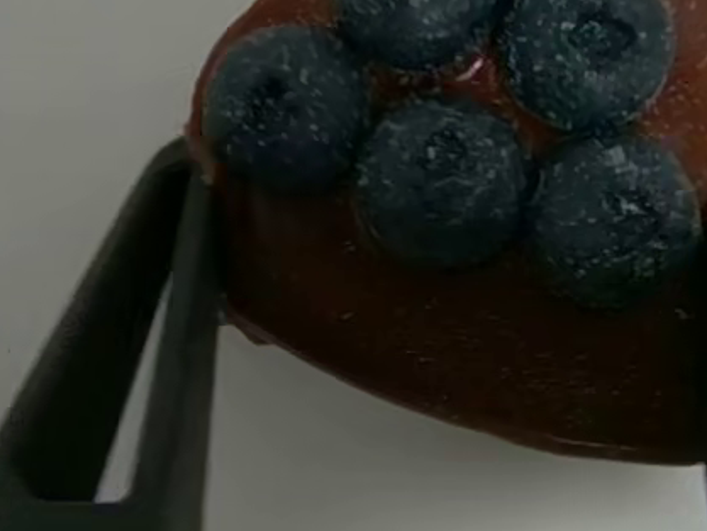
blueberry-topped cake wedge (x, y) ... (473,51)
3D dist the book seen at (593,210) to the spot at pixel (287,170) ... can't see any book
camera-to-spot at pixel (82,31) distance ... 16 cm
the spot at pixel (509,60) observed depth ... 11 cm
